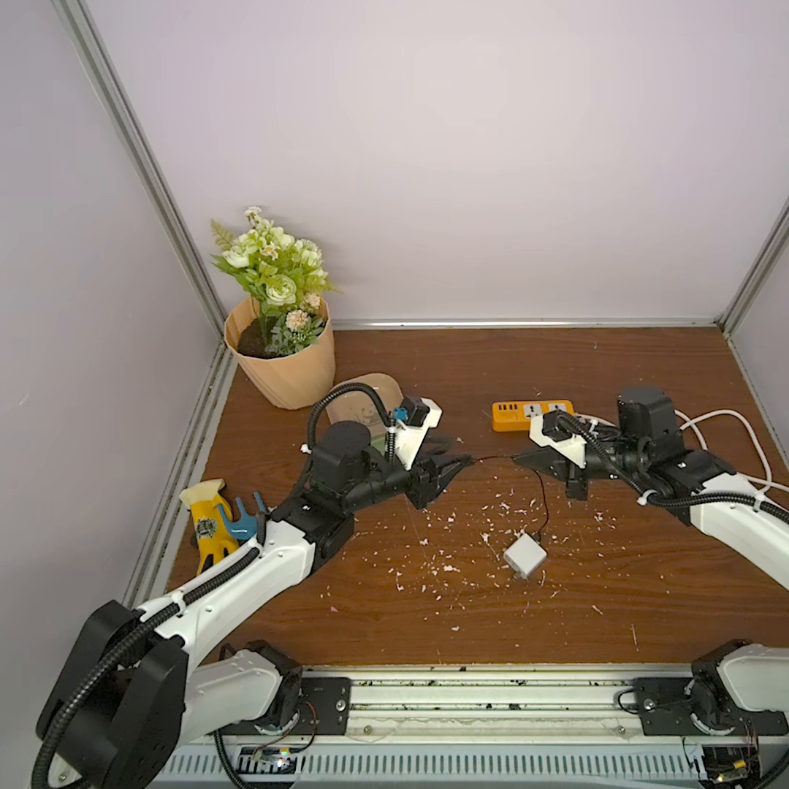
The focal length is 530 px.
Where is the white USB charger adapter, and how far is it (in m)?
(525, 556), 0.866 m
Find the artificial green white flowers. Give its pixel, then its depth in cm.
(286, 279), 92.7 cm
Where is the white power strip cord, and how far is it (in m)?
(688, 424), 1.048 m
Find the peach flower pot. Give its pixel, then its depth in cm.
(304, 380), 98.8 cm
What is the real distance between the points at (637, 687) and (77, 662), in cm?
69.8
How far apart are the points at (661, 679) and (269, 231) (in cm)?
95.0
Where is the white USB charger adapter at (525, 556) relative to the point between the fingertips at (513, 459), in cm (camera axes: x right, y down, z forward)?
3.1, 17.5, 9.6
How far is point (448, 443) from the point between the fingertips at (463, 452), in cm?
2.6
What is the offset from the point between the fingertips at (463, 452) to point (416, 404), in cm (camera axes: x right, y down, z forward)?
-6.4, -7.7, -10.1
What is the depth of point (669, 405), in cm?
63.5
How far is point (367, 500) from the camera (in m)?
0.683
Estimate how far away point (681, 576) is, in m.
0.870
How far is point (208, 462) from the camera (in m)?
1.019
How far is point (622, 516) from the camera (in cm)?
93.0
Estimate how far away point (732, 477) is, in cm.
58.4
